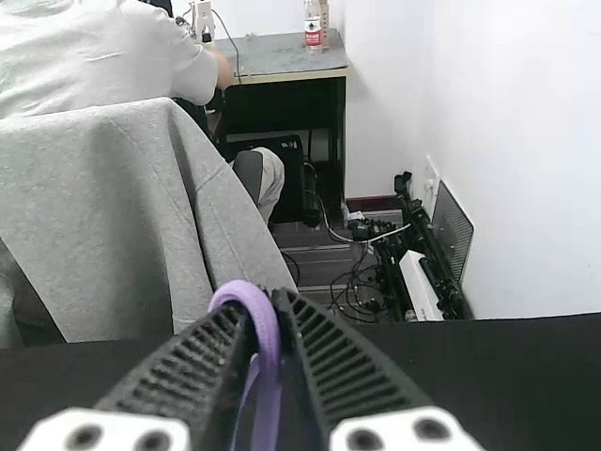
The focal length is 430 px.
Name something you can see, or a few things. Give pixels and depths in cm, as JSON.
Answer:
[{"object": "grey-covered chair", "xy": [122, 216], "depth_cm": 59.2}]

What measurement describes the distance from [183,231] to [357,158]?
1.27 m

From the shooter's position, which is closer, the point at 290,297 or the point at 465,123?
the point at 290,297

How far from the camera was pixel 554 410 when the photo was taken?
0.40m

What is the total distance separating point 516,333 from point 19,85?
81.0 centimetres

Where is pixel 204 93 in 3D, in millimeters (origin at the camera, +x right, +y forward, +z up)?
(-200, 944, 284)

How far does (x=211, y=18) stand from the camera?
159.5 cm

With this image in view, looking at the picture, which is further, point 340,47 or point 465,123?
point 340,47

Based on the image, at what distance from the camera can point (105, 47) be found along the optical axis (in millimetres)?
725

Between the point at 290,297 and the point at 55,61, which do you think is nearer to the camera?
the point at 290,297

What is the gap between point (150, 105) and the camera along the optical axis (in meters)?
0.53

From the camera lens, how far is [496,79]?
1.00 meters

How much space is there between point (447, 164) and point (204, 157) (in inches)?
38.80

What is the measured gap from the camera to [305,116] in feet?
5.81

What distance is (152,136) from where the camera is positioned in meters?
0.54

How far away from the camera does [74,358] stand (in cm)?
49.6

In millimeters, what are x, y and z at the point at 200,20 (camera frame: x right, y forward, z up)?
(-339, 1543, 728)

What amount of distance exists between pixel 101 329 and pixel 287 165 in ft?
3.99
